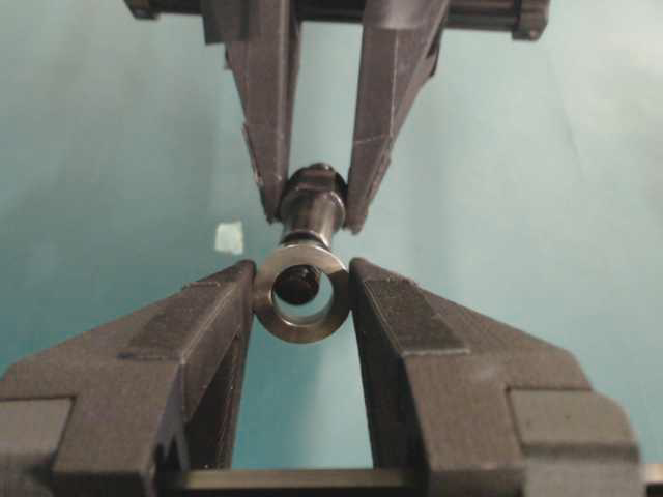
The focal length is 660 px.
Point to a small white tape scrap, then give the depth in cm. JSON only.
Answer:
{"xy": [230, 238], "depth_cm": 27.2}

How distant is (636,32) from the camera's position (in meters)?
0.45

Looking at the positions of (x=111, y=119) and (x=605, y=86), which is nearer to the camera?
(x=111, y=119)

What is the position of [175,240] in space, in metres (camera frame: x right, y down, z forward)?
(-0.058, -0.002, 0.266)

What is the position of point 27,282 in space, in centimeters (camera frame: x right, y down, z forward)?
(-10.7, 1.4, 24.2)

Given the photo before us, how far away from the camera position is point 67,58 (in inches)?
12.43

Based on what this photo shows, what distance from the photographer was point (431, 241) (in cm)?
29.4

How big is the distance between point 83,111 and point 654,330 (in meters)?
0.27

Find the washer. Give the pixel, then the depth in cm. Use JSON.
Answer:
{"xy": [300, 328], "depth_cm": 16.1}

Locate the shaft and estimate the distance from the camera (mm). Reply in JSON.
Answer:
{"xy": [311, 209], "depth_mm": 162}

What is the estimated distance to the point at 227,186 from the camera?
0.945 feet

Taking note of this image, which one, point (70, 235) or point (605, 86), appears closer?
point (70, 235)

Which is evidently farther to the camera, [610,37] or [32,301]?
[610,37]

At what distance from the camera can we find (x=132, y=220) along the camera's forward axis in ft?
0.88

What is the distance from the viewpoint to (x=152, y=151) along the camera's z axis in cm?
29.1

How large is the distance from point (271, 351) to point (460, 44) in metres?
0.24

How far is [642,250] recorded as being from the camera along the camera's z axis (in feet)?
1.05

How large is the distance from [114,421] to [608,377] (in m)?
0.24

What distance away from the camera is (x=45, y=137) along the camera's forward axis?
284mm

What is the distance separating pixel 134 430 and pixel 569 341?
0.24 m
